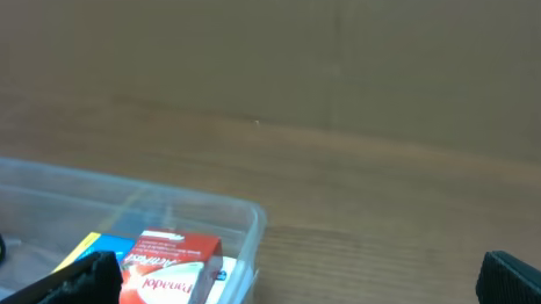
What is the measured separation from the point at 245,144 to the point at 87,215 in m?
0.280

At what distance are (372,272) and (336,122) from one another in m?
0.322

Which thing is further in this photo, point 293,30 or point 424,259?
point 293,30

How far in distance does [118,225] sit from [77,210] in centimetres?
4.8

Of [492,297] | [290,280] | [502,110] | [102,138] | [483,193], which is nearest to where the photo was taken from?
[492,297]

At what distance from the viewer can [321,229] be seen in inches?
17.56

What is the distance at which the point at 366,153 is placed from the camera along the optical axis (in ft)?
1.948

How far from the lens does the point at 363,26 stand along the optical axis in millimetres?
565

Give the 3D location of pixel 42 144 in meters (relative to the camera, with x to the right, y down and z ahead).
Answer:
(-0.362, -0.013, 0.620)

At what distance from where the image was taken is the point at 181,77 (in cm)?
70.8

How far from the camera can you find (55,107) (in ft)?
2.447

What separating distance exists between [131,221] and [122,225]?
16mm

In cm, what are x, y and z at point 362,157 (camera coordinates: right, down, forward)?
(14.5, 0.8, 58.3)

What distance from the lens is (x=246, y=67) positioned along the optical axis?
0.658 meters

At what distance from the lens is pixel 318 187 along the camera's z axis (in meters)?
0.517

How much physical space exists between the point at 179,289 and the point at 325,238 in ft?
0.654

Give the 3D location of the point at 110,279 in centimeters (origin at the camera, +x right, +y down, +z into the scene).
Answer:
(-3.9, 3.1, 9.7)

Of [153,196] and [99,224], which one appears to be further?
[99,224]

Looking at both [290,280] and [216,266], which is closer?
[216,266]

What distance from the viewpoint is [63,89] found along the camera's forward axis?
811 mm

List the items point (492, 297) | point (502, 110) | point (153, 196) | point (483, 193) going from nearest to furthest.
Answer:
point (492, 297)
point (153, 196)
point (483, 193)
point (502, 110)

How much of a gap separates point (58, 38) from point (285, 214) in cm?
59.5

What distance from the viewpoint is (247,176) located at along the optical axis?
0.540 m
